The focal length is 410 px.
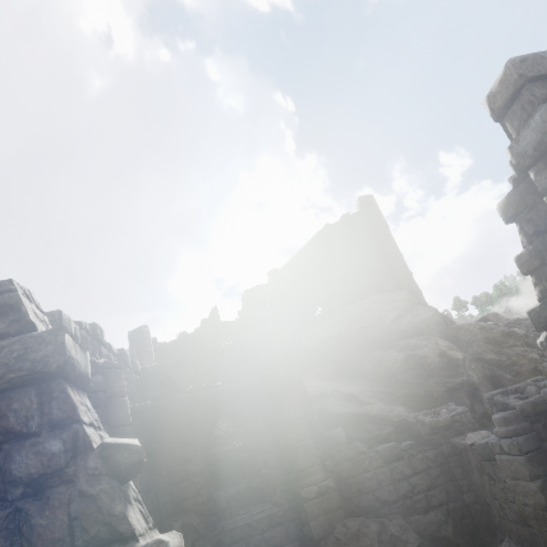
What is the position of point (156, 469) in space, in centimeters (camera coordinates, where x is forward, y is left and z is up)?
(1222, 345, -573)

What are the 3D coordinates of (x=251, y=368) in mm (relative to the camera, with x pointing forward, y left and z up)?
(13805, 766, -3150)

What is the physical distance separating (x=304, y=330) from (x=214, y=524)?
15352mm

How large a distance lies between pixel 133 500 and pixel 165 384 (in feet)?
18.6

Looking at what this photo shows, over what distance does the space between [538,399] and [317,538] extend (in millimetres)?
6782

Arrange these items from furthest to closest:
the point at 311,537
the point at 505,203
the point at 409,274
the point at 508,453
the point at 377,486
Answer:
the point at 409,274
the point at 377,486
the point at 311,537
the point at 508,453
the point at 505,203

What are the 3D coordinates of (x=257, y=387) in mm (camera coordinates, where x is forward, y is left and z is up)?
(9840, 393, -2694)

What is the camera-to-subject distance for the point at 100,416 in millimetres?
8050

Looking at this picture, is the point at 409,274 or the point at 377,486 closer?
the point at 377,486

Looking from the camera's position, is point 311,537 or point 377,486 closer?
point 311,537

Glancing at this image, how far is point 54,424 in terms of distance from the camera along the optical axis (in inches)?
142

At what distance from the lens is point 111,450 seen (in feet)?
11.8

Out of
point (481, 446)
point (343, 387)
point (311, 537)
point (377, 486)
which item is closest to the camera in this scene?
point (481, 446)

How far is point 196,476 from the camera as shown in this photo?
40.7 ft

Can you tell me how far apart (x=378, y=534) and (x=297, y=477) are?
2576 millimetres

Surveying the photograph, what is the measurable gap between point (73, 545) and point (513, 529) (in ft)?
38.0

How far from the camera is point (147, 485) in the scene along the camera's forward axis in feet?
36.6

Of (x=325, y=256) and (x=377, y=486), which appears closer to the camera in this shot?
(x=377, y=486)

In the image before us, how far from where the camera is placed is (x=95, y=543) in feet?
10.7

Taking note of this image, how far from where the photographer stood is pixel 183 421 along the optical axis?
12.2 metres

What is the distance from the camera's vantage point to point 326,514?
11.6m

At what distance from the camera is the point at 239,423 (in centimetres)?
1321

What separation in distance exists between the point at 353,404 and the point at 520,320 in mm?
16014
